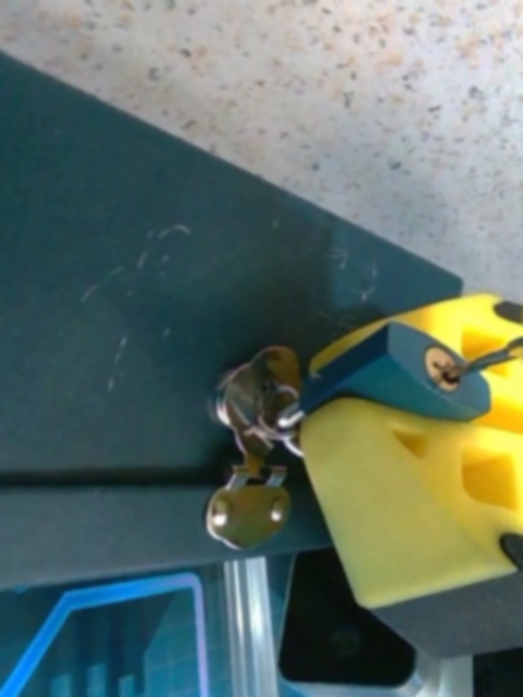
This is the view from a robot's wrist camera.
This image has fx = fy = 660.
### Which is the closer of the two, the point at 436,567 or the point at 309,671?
The point at 436,567.

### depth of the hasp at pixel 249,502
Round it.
About 5 in.

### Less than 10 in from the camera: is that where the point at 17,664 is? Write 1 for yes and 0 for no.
0

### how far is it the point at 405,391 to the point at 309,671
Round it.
About 4 in.

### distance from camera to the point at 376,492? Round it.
About 4 in.

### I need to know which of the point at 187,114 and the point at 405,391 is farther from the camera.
The point at 187,114.

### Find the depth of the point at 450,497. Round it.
About 4 in.

